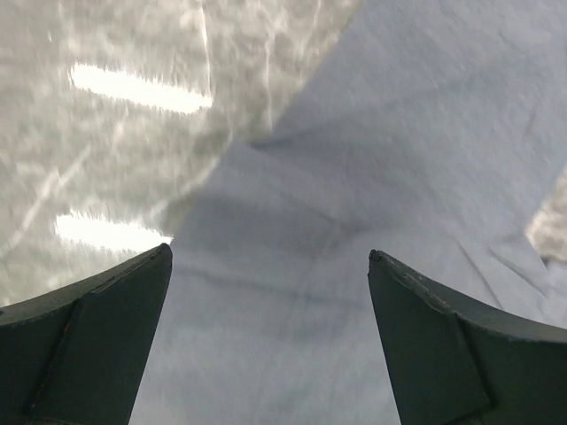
Query: Depth reading at the surface at (435, 298)? (in cm) No need to be exact. Leave out the unit.
Result: 9
Query: For the log: distance between the surface at (433, 87) and the surface at (418, 19)? (in cm) No need to be exact. Leave out the unit.
Result: 4
Query: How far does the surface at (359, 160) lie from the point of view of this shot? (in cm) No need to be exact. Leave out the unit.
Result: 21
